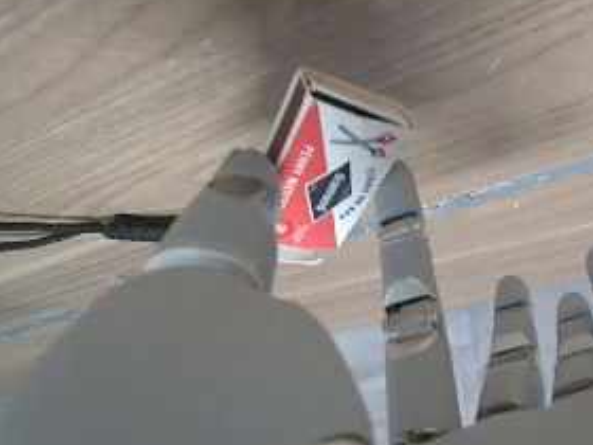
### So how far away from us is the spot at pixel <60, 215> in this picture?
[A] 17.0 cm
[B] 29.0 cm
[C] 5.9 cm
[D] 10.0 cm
B

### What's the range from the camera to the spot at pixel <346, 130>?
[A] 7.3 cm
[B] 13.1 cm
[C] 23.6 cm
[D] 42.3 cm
B

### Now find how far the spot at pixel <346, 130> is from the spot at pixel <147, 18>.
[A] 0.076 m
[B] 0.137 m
A

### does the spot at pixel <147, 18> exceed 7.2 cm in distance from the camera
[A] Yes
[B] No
A

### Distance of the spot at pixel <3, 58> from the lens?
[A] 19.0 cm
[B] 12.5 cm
A

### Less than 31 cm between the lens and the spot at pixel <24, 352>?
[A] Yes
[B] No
B

